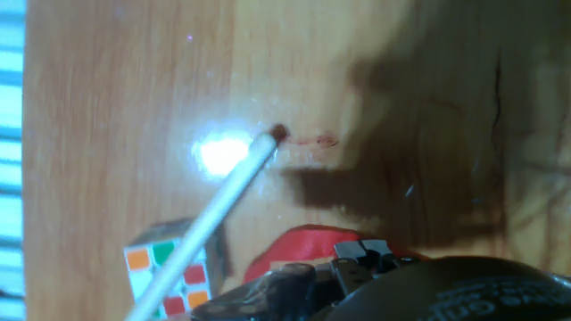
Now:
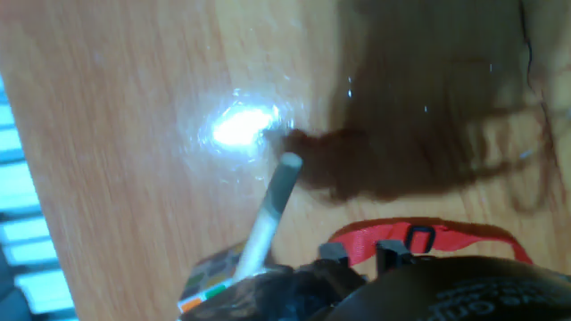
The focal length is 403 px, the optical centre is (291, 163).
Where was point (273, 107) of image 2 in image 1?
[264, 98]
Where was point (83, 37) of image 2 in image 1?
out of view
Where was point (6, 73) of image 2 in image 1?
out of view
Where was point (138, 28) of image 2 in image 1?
out of view
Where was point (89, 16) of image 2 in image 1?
out of view
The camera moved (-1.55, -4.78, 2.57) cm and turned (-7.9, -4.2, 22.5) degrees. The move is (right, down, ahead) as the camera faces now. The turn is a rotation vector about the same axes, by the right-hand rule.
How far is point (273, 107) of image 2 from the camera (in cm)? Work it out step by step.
In image 1: (264, 98)
Lens distortion: small
With the camera's turn undone = (264, 98) rotated by (7.9, 4.2, -22.5) degrees = (258, 51)
Disparity in y = 51 − 107 = -56 px
Pixels from centre = 51 − 163 = -112 px
Depth = (focal length × move down − pixels from centre × move ahead) / disparity = (403 × (-4.78) − (-112) × 2.57) / (-56) = (-1926.34 − (-287.84)) / (-56) = -1638.5 / (-56) = 29.3 cm
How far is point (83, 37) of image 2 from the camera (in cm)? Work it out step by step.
In image 1: out of view, so can't triangulate
Estimated depth ≈ 28.2 cm
